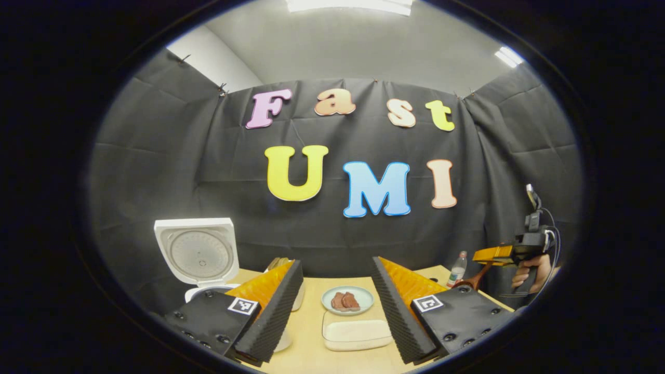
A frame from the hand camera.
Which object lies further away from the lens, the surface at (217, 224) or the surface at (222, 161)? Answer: surface at (222, 161)
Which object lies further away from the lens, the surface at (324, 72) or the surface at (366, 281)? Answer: surface at (324, 72)
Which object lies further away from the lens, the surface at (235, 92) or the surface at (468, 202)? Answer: surface at (235, 92)
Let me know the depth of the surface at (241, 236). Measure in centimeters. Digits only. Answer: 82.8
